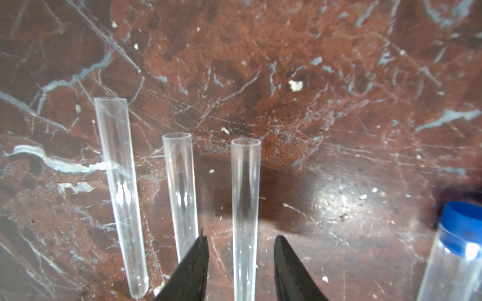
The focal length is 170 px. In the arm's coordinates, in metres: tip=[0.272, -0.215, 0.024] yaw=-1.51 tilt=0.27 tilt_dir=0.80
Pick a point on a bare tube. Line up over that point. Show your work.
Bare tube: at (245, 187)
Going straight down, the gripper lands at: (244, 226)
Error right in the picture ~ 0.001 m
Error up in the picture ~ 0.026 m
Picture right, in the arm's axes = (cos(yaw), sin(yaw)) = (cos(-1.51), sin(-1.51)) = (0.061, -0.998)
Picture up, in the arm's axes = (-sin(yaw), cos(yaw)) = (0.998, 0.061)
Move = error right * picture right + error up * picture up = 0.001 * (0.061, -0.998) + 0.026 * (0.998, 0.061) = (0.026, 0.001) m
New position = tip + move = (0.272, -0.215) + (0.026, 0.001) = (0.298, -0.214) m
Distance to move = sqrt(0.026**2 + 0.001**2) = 0.026 m
Already lined up (within 0.02 m)? 0.026 >= 0.02, so no
